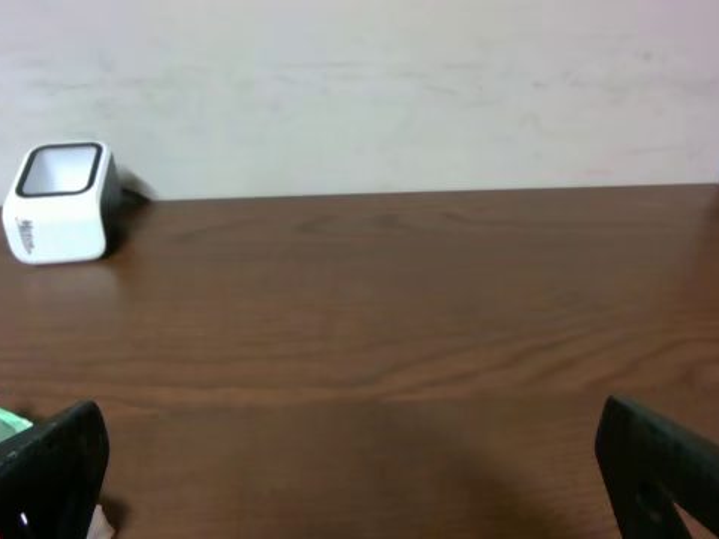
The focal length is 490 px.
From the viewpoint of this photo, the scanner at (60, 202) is 43.4 centimeters away.
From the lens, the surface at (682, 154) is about 59.7 centimeters away.
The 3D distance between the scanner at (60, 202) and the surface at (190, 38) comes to 21.3 centimeters.
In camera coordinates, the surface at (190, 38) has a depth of 49.4 centimeters.
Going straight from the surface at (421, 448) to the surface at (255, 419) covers 10.3 centimeters.
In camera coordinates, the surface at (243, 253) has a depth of 47.6 centimeters.
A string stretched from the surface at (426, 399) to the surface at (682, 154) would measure 50.1 centimeters.
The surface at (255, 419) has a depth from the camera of 30.2 centimeters.
